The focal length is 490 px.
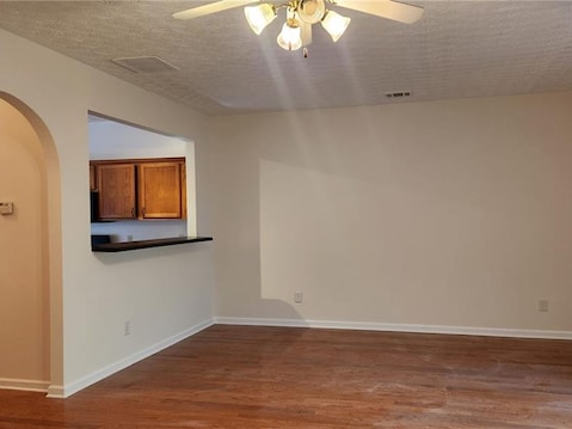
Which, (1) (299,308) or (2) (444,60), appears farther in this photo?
(1) (299,308)

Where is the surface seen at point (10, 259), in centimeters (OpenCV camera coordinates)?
(-201, 33, 368)

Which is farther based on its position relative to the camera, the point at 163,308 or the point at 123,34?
the point at 163,308

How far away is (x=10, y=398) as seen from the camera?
3492 mm

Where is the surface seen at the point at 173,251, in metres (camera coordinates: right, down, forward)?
(-1.10, 0.37, 4.88)

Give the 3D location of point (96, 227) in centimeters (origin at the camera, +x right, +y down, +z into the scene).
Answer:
(-255, 18, 671)

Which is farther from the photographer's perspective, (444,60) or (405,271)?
(405,271)

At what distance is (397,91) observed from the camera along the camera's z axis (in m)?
4.49

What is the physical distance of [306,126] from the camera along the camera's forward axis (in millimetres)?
5312

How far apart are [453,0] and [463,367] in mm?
2763

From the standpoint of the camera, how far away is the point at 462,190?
484 centimetres

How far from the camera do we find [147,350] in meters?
4.44

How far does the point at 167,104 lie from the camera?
15.7 feet

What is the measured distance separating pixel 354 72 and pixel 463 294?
8.31 feet

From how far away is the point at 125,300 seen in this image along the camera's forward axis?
4.16 m

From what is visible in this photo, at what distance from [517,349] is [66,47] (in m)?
4.37

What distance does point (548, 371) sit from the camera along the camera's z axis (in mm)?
3690

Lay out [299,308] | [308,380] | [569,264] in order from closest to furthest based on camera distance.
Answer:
[308,380] → [569,264] → [299,308]

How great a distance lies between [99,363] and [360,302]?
2610 millimetres

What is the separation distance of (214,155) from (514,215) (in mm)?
3301

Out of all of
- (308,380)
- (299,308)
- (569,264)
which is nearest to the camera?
(308,380)

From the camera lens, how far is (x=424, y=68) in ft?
12.3

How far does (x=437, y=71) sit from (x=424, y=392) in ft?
8.06
